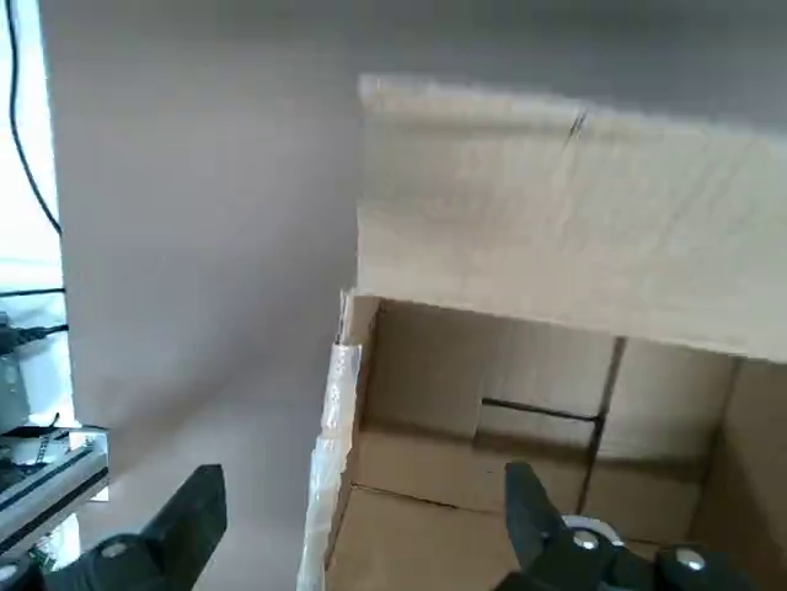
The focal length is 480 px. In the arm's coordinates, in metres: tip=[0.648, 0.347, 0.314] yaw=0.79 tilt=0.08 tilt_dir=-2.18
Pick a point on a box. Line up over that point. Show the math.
Box: pixel (563, 302)
Going straight down, the gripper lands at: (412, 312)
Error right in the picture ≈ 0.079 m
Error up in the picture ≈ 0.043 m
Picture right, in the arm's axes = (cos(yaw), sin(yaw)) = (cos(0.79), sin(0.79)) = (0.704, 0.710)
Picture up, in the arm's axes = (-sin(yaw), cos(yaw)) = (-0.710, 0.704)
Move = error right × picture right + error up × picture up = 0.079 × (0.704, 0.710) + 0.043 × (-0.710, 0.704) = (0.025, 0.086) m
Goal = tip + move = (0.648, 0.347) + (0.025, 0.086) = (0.673, 0.433) m
Distance to move = √(0.025² + 0.086²) = 0.090 m
Lined up before moving (within 0.02 m)? 0.090 ≥ 0.02, so no
